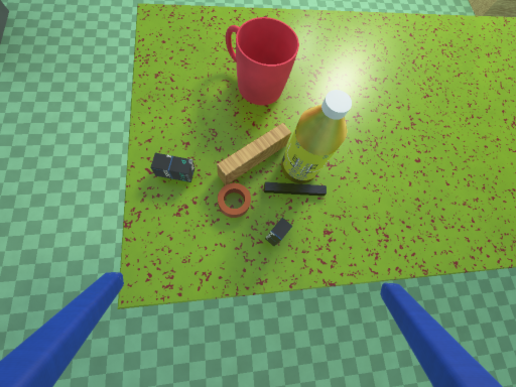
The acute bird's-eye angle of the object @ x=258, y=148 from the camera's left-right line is 38°.
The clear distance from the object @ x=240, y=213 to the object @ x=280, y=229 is 5 cm.
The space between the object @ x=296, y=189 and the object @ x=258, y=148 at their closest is 3 cm.
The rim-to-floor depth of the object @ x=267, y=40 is 9 cm.
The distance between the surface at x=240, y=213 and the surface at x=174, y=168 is 12 cm.
